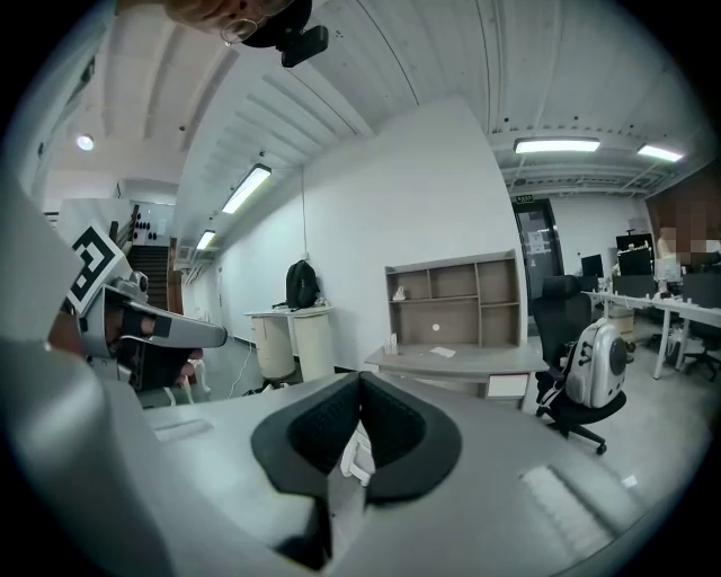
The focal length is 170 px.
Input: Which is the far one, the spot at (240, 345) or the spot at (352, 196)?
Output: the spot at (240, 345)
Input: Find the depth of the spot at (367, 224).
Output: 1.45 metres
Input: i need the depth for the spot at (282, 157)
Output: 1.74 metres
